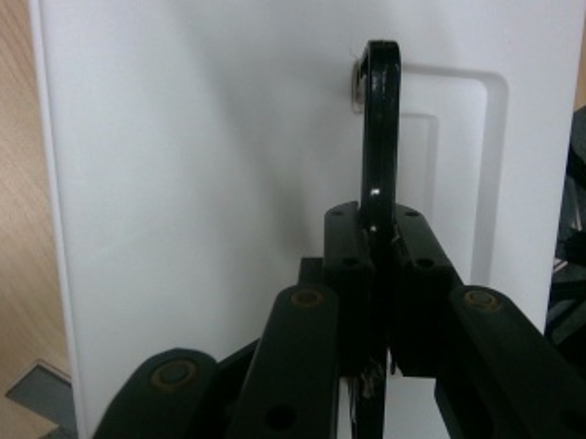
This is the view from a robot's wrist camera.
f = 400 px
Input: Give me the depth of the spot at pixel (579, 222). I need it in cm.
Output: 121.2 centimeters
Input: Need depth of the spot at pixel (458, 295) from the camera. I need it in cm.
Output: 7.1 centimeters
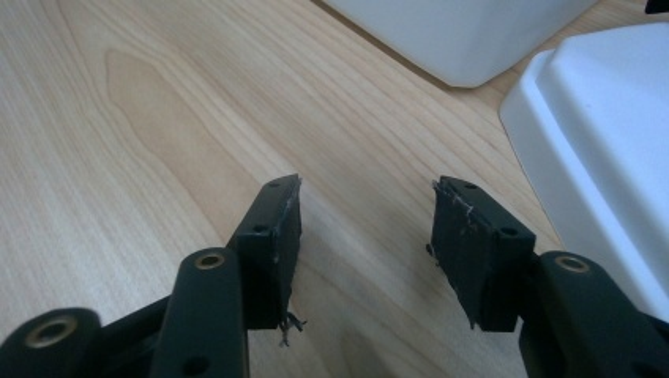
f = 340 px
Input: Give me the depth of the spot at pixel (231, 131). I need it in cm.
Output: 13.0 centimeters
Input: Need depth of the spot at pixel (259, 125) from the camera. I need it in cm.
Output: 13.2 centimeters
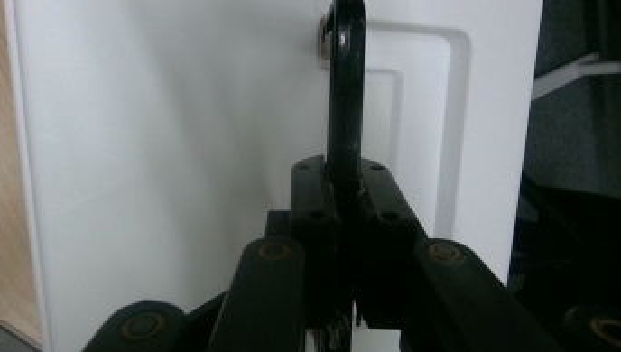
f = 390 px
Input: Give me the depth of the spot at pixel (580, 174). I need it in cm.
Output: 168.0 centimeters
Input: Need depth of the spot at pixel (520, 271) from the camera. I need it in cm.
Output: 123.2 centimeters
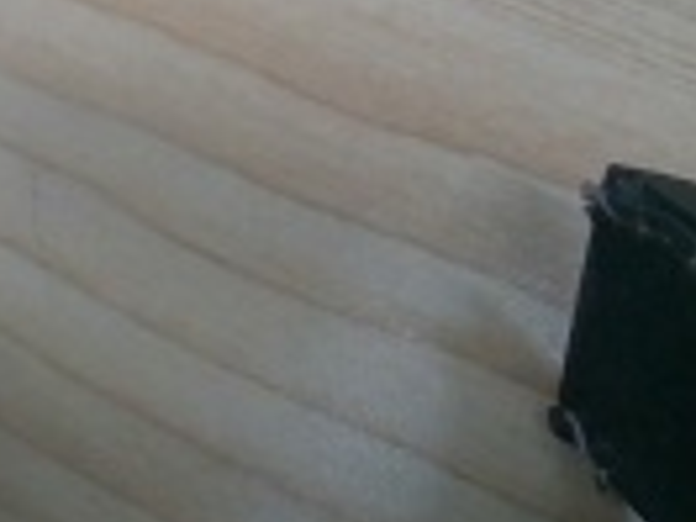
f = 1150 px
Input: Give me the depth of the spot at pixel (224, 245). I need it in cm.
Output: 11.0 centimeters
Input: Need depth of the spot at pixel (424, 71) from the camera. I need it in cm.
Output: 12.4 centimeters
